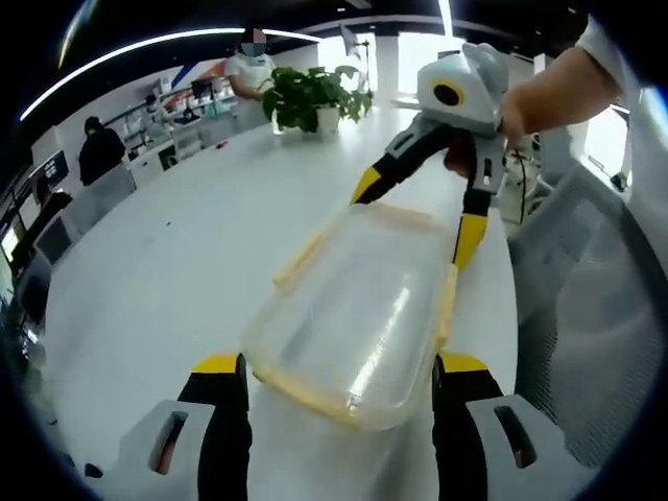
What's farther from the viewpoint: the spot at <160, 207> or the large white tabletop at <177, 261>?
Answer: The spot at <160, 207> sits farther back.
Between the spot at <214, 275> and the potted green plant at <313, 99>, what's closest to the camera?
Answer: Closer: the spot at <214, 275>
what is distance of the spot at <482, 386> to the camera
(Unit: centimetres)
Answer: Estimated at 6.8 centimetres.
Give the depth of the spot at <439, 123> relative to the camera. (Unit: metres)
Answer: 0.180 metres or so.
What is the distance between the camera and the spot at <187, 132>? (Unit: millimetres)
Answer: Close to 1958 millimetres.
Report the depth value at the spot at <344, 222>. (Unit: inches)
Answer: Roughly 8.8 inches.
